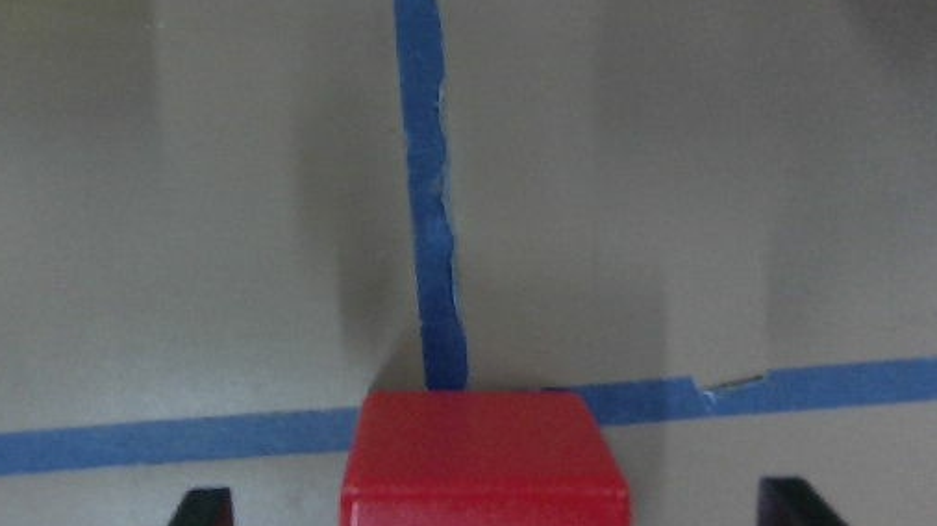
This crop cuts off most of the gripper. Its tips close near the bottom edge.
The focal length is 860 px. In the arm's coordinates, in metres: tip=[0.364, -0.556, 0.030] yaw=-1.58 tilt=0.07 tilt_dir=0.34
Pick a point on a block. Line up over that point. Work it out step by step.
Block: pixel (486, 500)
Spot straight below the gripper: (491, 506)
Offset right in the image ≈ -0.002 m
Offset up in the image ≈ 0.007 m
Image right, in the arm's axes = (cos(yaw), sin(yaw)) = (cos(-1.58), sin(-1.58)) = (-0.009, -1.000)
Image up, in the arm's axes = (-sin(yaw), cos(yaw)) = (1.000, -0.009)
Move = offset right * image right + offset up * image up = -0.002 * (-0.009, -1.000) + 0.007 * (1.000, -0.009) = (0.007, 0.002) m
Goal = tip + move = (0.364, -0.556) + (0.007, 0.002) = (0.371, -0.554) m
Length of the move = sqrt(0.007^2 + 0.002^2) = 0.007 m
Already lined up (within 0.02 m)? 0.007 < 0.02, so yes
